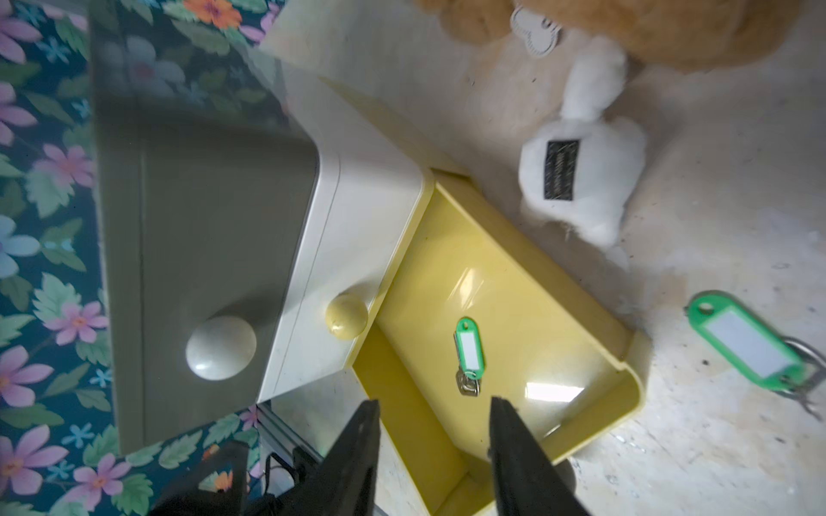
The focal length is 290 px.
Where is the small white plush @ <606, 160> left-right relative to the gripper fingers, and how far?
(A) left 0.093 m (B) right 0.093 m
(B)
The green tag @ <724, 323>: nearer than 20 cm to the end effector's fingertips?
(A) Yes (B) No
(A)
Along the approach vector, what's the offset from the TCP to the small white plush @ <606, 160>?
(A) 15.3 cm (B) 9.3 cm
(B)
